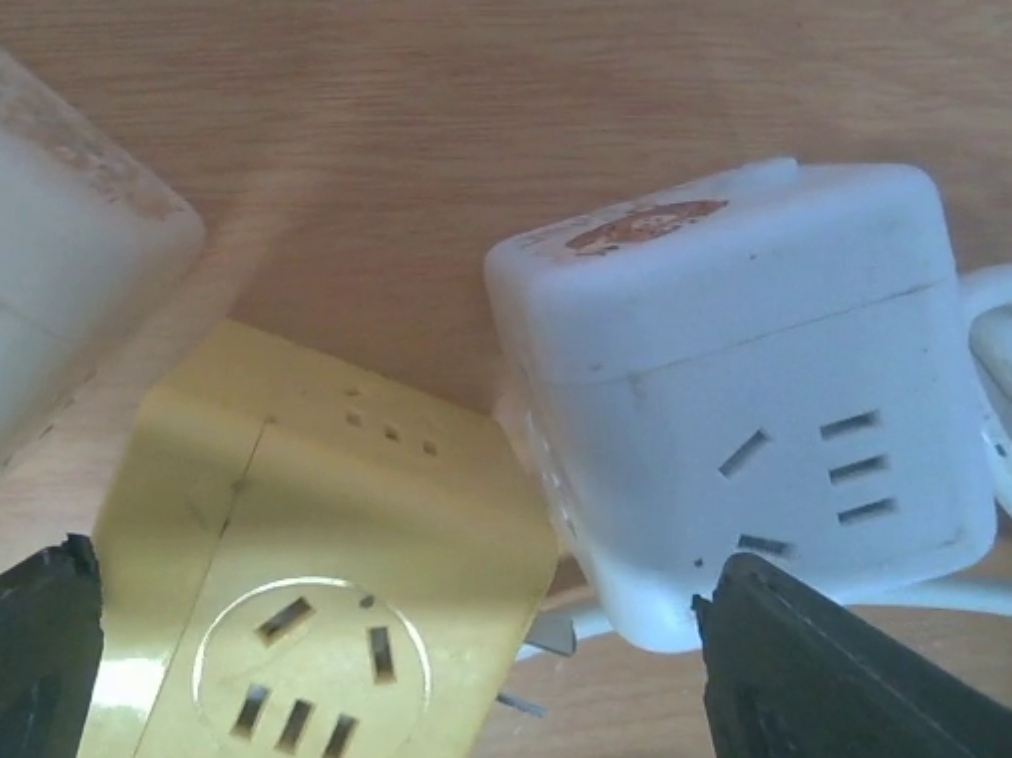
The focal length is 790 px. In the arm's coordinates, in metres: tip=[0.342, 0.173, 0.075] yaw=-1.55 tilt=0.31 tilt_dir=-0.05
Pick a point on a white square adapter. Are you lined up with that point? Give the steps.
White square adapter: pixel (737, 352)
Going straight down, the gripper lands at: (401, 574)
Error right in the image ≈ 0.043 m
Error up in the image ≈ 0.029 m
Image right, in the arm's axes = (cos(yaw), sin(yaw)) = (cos(-1.55), sin(-1.55)) = (0.021, -1.000)
Image up, in the arm's axes = (-sin(yaw), cos(yaw)) = (1.000, 0.021)
Move = error right × image right + error up × image up = 0.043 × (0.021, -1.000) + 0.029 × (1.000, 0.021) = (0.030, -0.042) m
New position = tip + move = (0.342, 0.173) + (0.030, -0.042) = (0.372, 0.131) m
Distance to move = √(0.030² + (-0.042)²) = 0.052 m
Lined up (within 0.02 m)? 0.052 ≥ 0.02, so no
